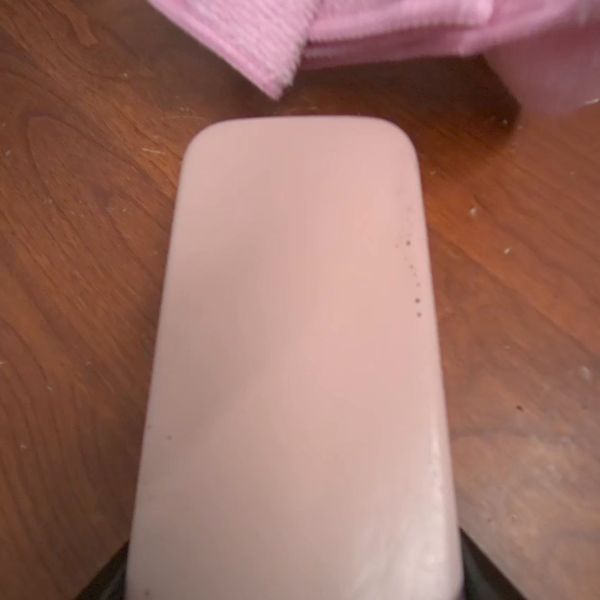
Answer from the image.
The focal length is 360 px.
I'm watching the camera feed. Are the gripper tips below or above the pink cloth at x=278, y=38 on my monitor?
The gripper tips appear below the pink cloth at x=278, y=38 in the picture.
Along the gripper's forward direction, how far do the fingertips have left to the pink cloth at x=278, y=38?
2.6in ahead.
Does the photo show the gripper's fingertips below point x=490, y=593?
No.
